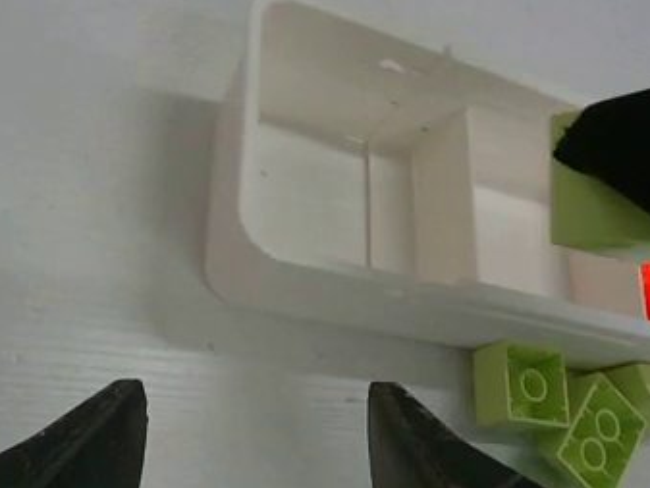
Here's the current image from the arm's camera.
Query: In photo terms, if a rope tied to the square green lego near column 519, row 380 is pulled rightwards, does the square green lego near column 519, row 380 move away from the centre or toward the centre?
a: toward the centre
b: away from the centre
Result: b: away from the centre
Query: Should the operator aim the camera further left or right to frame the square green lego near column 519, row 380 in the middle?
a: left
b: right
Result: b: right
